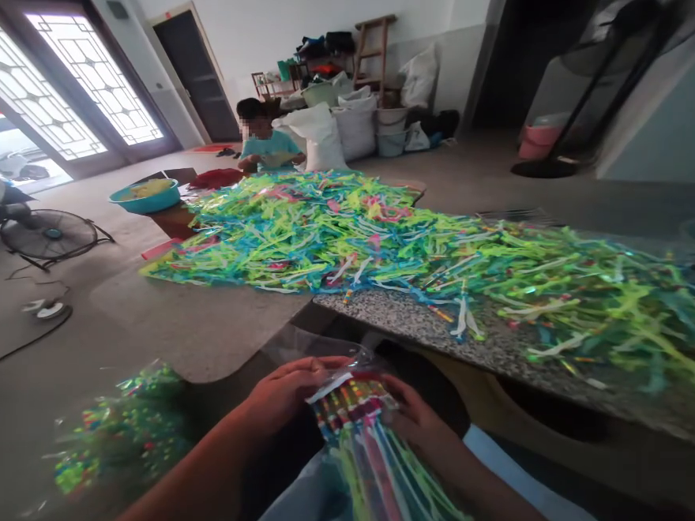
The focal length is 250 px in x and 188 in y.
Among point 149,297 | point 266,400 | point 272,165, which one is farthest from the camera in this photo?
point 272,165

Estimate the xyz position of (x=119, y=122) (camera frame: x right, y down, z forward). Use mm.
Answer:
(-3784, -3053, 3748)

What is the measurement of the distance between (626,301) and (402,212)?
537 mm

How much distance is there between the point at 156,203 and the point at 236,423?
4.039ft

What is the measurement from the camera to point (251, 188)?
37.46 inches

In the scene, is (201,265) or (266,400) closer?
(266,400)

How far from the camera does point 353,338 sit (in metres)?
0.78

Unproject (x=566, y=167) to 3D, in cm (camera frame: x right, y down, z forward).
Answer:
(172.7, -98.2, 220.7)

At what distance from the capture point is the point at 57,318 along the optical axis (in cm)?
126.1

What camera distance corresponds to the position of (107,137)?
372.6 cm

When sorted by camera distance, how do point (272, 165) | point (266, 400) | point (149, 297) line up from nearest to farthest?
point (266, 400)
point (149, 297)
point (272, 165)

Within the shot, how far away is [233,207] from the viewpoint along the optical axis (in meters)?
0.95

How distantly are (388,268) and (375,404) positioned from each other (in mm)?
392

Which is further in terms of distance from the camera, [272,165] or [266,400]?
[272,165]

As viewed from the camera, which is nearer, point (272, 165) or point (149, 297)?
point (149, 297)

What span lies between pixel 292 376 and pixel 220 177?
1476mm

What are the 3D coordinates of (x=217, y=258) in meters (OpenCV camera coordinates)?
(-0.386, -0.009, 0.702)

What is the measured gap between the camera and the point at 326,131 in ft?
7.94

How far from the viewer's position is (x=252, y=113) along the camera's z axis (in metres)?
1.41

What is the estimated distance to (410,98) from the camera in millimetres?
2772

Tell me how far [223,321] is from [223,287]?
143 mm

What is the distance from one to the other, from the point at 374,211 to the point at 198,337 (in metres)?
0.65

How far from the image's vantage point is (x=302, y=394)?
34.9 centimetres
